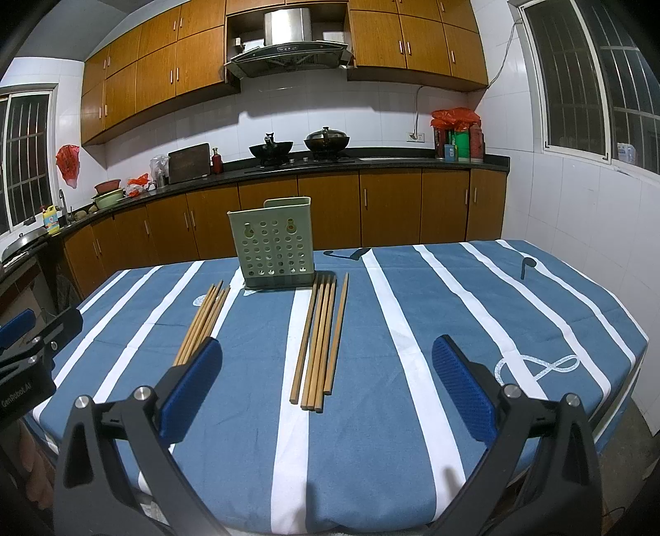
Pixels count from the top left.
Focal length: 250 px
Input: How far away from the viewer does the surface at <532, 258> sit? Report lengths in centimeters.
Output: 47.8 cm
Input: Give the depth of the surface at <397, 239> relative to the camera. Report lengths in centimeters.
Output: 170.8 cm
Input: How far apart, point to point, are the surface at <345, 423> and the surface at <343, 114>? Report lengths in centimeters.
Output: 215.7 cm
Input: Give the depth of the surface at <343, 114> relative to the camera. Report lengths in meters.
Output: 1.819 m
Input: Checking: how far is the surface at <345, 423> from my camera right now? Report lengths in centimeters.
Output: 20.6 cm
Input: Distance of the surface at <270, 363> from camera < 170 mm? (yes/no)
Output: no
